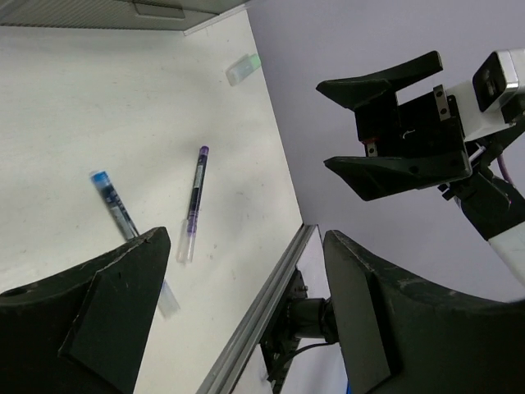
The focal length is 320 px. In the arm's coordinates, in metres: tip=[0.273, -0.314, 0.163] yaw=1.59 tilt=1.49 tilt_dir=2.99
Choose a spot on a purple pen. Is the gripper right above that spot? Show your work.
Purple pen: at (194, 203)
Spot straight below the gripper: (47, 272)
Offset right in the image ~ 0.127 m
Offset up in the image ~ 0.109 m
Image right, in the arm's axes = (cos(yaw), sin(yaw)) = (cos(1.59), sin(1.59)) = (-0.019, 1.000)
Image up, in the arm's axes = (-sin(yaw), cos(yaw)) = (-1.000, -0.019)
Move = offset right * image right + offset up * image up = 0.127 * (-0.019, 1.000) + 0.109 * (-1.000, -0.019) = (-0.111, 0.125) m
New position = tip + move = (0.273, -0.314) + (-0.111, 0.125) = (0.162, -0.189) m
Distance to move = sqrt((-0.111)**2 + 0.125**2) = 0.167 m
Lined up (within 0.02 m)? 0.167 >= 0.02, so no
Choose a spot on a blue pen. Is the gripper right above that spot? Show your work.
Blue pen: at (111, 204)
Spot straight below the gripper: (47, 272)
Offset right in the image ~ 0.029 m
Offset up in the image ~ 0.061 m
Image right, in the arm's axes = (cos(yaw), sin(yaw)) = (cos(1.59), sin(1.59)) = (-0.019, 1.000)
Image up, in the arm's axes = (-sin(yaw), cos(yaw)) = (-1.000, -0.019)
Move = offset right * image right + offset up * image up = 0.029 * (-0.019, 1.000) + 0.061 * (-1.000, -0.019) = (-0.062, 0.028) m
New position = tip + move = (0.273, -0.314) + (-0.062, 0.028) = (0.211, -0.286) m
Distance to move = sqrt((-0.062)**2 + 0.028**2) = 0.068 m
Lined up (within 0.02 m)? 0.068 >= 0.02, so no
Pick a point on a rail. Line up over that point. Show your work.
Rail: at (255, 315)
Spot straight below the gripper: (47, 272)
Offset right in the image ~ 0.295 m
Offset up in the image ~ 0.016 m (measured in the arm's xy plane; from this camera angle, the point appears below the landing spot)
Image right, in the arm's axes = (cos(yaw), sin(yaw)) = (cos(1.59), sin(1.59)) = (-0.019, 1.000)
Image up, in the arm's axes = (-sin(yaw), cos(yaw)) = (-1.000, -0.019)
Move = offset right * image right + offset up * image up = 0.295 * (-0.019, 1.000) + 0.016 * (-1.000, -0.019) = (-0.022, 0.295) m
New position = tip + move = (0.273, -0.314) + (-0.022, 0.295) = (0.251, -0.019) m
Distance to move = sqrt((-0.022)**2 + 0.295**2) = 0.296 m
Lined up before moving (within 0.02 m)? 0.296 >= 0.02, so no
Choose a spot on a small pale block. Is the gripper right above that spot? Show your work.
Small pale block: at (239, 69)
Spot straight below the gripper: (47, 272)
Offset right in the image ~ 0.171 m
Offset up in the image ~ 0.360 m
Image right, in the arm's axes = (cos(yaw), sin(yaw)) = (cos(1.59), sin(1.59)) = (-0.019, 1.000)
Image up, in the arm's axes = (-sin(yaw), cos(yaw)) = (-1.000, -0.019)
Move = offset right * image right + offset up * image up = 0.171 * (-0.019, 1.000) + 0.360 * (-1.000, -0.019) = (-0.363, 0.164) m
New position = tip + move = (0.273, -0.314) + (-0.363, 0.164) = (-0.090, -0.150) m
Distance to move = sqrt((-0.363)**2 + 0.164**2) = 0.398 m
Lined up (within 0.02 m)? 0.398 >= 0.02, so no
